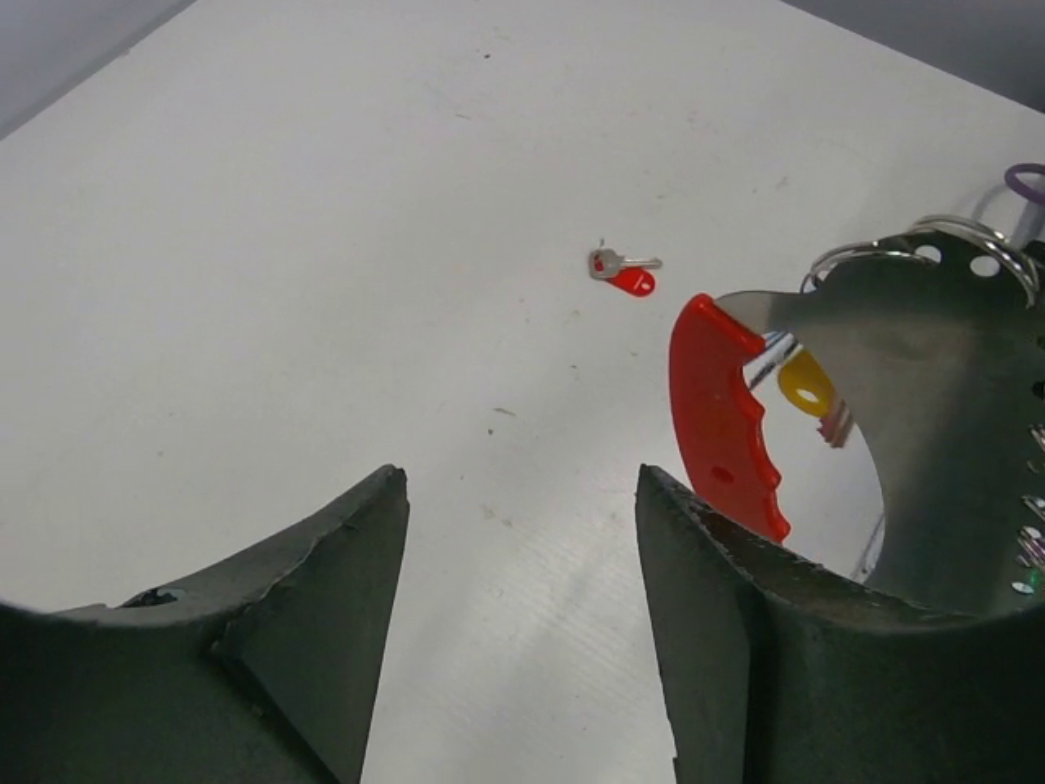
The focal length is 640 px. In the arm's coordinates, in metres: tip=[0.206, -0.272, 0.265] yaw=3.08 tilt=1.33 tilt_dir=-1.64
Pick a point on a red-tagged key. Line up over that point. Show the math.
Red-tagged key: pixel (637, 281)
Spot straight below the gripper: (514, 615)
Offset right in the image ≈ 0.085 m
Offset up in the image ≈ 0.230 m
Image right, in the arm's axes = (cos(yaw), sin(yaw)) = (cos(3.08), sin(3.08)) = (-0.998, 0.062)
Image up, in the arm's axes = (-sin(yaw), cos(yaw)) = (-0.062, -0.998)
Move = offset right × image right + offset up × image up = 0.085 × (-0.998, 0.062) + 0.230 × (-0.062, -0.998) = (-0.099, -0.224) m
New position = tip + move = (0.206, -0.272) + (-0.099, -0.224) = (0.107, -0.496) m
Length of the move = √((-0.099)² + (-0.224)²) = 0.245 m
Lined up already (within 0.02 m)? 0.245 ≥ 0.02, so no
